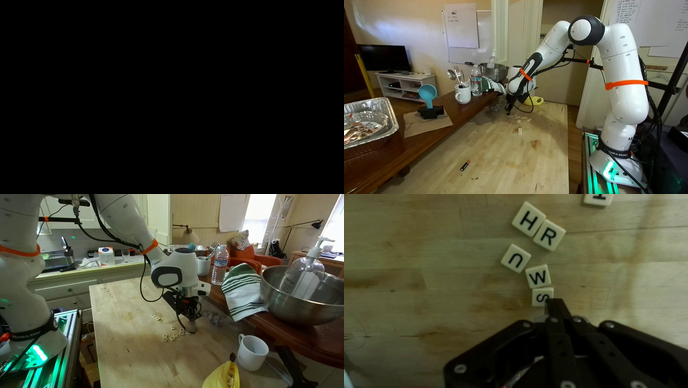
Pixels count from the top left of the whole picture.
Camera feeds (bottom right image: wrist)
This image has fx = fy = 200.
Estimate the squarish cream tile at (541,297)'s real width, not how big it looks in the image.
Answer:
1.9 cm
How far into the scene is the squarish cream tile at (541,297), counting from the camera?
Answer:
17.8 cm
